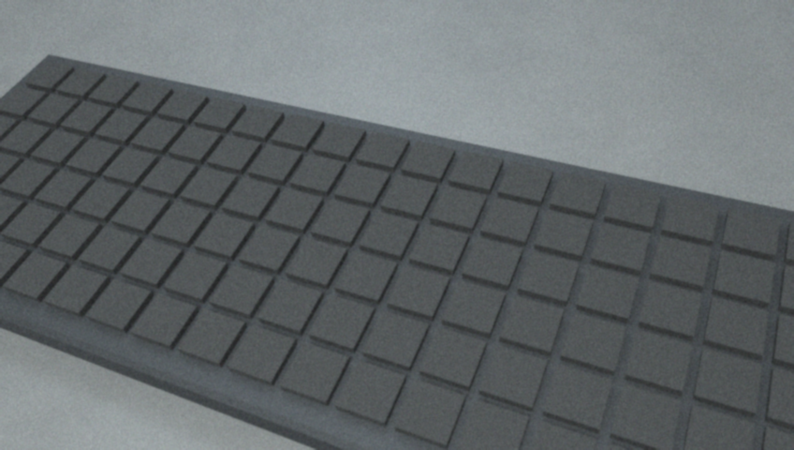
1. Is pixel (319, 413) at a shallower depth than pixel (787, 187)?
yes
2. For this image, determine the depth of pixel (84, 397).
24.3cm
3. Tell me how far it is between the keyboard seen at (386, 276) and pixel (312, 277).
2.5cm
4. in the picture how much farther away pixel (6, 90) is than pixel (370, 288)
12.2cm
